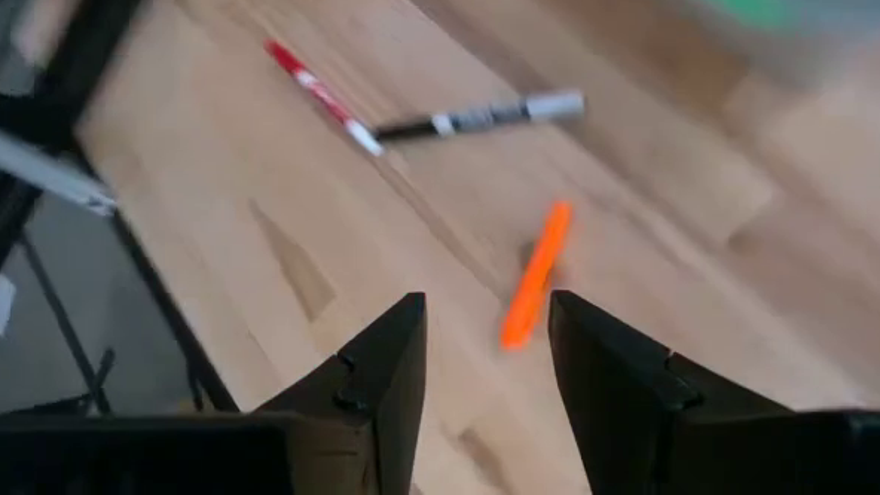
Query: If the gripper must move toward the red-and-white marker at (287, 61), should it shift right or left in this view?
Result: left
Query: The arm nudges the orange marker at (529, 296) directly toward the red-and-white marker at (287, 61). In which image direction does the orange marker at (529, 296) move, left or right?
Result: left
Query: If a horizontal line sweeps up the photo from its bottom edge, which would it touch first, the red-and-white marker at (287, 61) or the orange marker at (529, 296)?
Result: the orange marker
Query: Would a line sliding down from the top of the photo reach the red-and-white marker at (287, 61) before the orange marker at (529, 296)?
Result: yes
